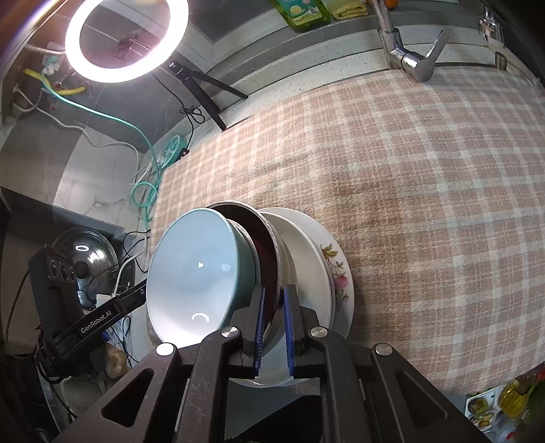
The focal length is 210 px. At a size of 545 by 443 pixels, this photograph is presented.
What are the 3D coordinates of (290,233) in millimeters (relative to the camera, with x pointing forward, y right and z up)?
(193, 15, 3)

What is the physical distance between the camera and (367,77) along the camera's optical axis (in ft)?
0.773

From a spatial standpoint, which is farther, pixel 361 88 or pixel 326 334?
pixel 361 88

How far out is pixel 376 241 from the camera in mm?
196

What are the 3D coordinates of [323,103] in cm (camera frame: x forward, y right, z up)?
(27.2, 7.6, 20.6)

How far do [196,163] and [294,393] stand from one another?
45.1 cm

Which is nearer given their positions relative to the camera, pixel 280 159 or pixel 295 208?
pixel 295 208

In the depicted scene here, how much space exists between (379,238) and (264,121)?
0.906ft

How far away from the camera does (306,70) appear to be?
36.1 centimetres

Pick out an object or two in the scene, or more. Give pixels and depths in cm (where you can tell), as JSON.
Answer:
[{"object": "ring light", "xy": [126, 37]}, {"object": "blue bowl", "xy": [198, 266], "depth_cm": 15.7}]

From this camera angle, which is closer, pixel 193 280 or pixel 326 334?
pixel 326 334

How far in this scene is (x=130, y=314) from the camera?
51.3cm

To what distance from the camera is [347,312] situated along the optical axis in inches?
6.67

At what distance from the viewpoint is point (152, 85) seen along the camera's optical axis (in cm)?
37.3

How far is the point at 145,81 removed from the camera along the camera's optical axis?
0.352m

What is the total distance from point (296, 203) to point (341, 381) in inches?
8.78

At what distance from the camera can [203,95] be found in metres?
0.371

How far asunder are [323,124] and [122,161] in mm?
682
